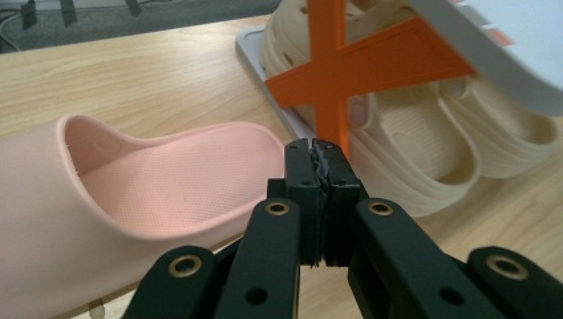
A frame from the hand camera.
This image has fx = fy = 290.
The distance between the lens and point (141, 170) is 20.7 cm.
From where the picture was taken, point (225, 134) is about 23.2 cm away.
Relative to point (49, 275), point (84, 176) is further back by 5.3 cm.
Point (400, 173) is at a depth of 21.5 cm.
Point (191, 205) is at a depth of 20.1 cm.
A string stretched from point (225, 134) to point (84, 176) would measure 10.4 cm.
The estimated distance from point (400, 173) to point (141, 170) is 18.9 cm.
